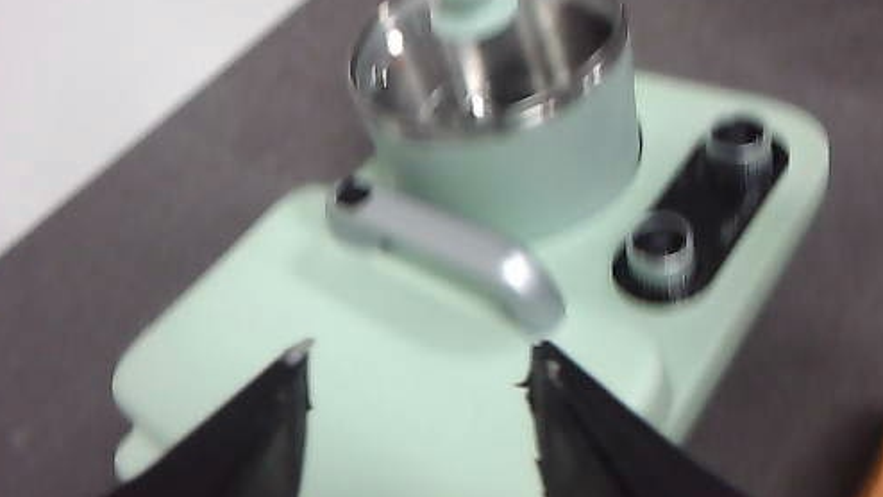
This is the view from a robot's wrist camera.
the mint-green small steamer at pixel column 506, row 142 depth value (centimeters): 41
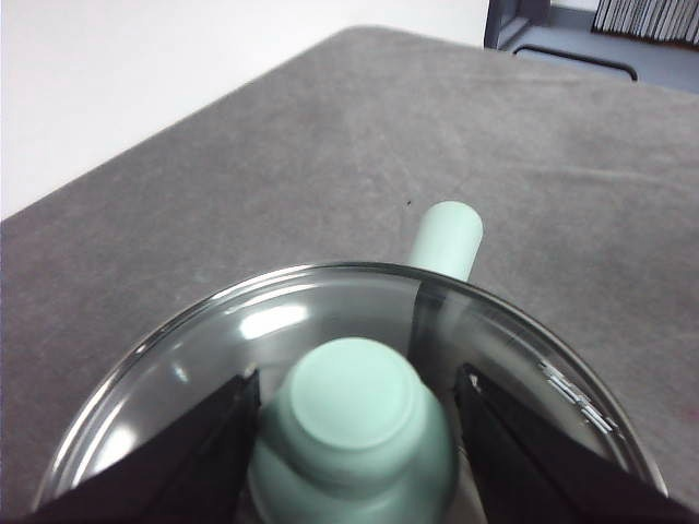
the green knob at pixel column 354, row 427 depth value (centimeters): 10
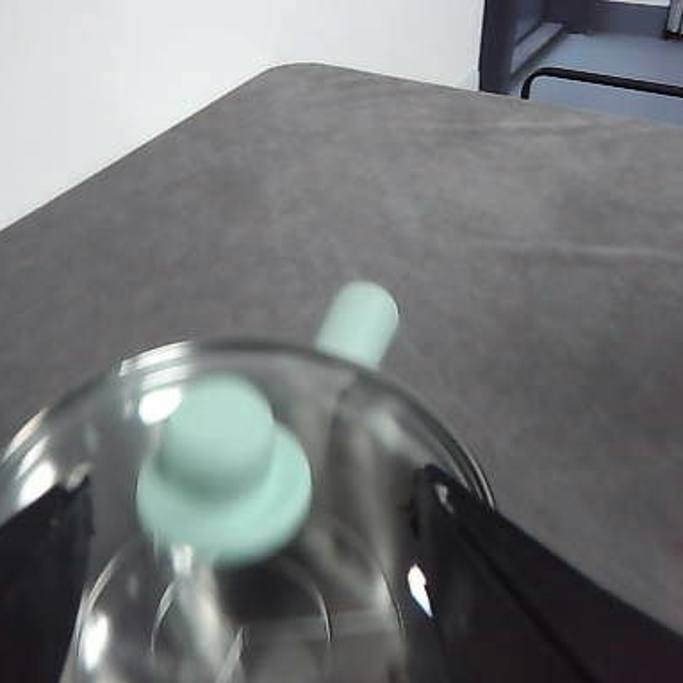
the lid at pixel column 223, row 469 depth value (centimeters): 22
